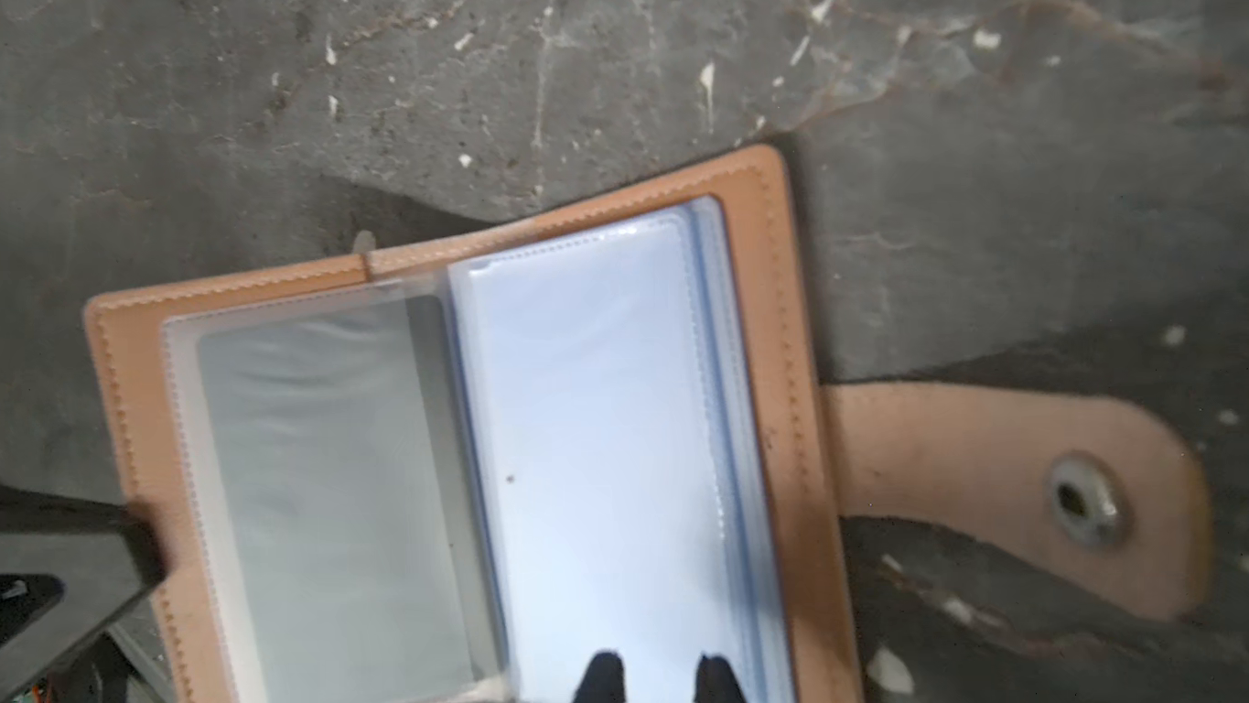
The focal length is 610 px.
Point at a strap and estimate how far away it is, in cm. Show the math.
Pixel: (945, 455)
Edges: (997, 545), (1048, 395)
Size in the image = √((1048 − 997)² + (545 − 395)²) = 158 px
Real size ≈ 2.4 cm
Depth = focal length × real size / size in the image = 610 × 2.4 / 158 = 9.3 cm
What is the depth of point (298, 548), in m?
0.134
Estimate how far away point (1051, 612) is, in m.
0.096
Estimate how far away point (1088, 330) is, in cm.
9.0
